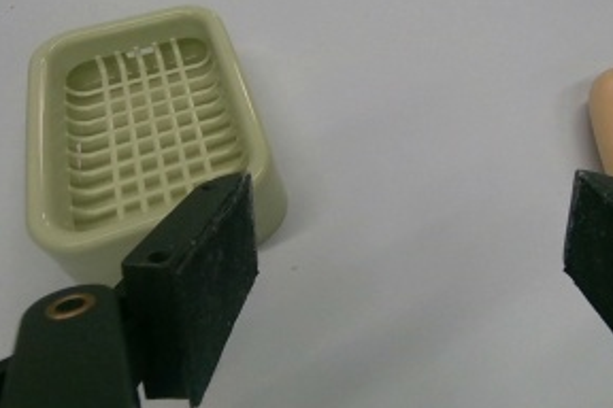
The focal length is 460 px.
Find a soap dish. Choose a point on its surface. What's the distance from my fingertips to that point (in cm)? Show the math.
Where the fingertips would meet: pixel (403, 205), depth ~ 11.4 cm
Soap dish: pixel (145, 126), depth ~ 20.0 cm
Ahead = object depth - fingertip depth = 20.0 - 11.4 = 8.6 cm
Right of the fingertips ~ -10.4 cm
Down from the fingertips ~ -2.8 cm
Total distance = sqrt(ahead**2 + right**2 + down**2) = sqrt(8.6**2 + (-10.4)**2 + (-2.8)**2) = 13.8 cm
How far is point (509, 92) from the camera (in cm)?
23.4
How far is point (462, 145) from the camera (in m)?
0.214
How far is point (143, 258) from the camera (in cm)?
6.8
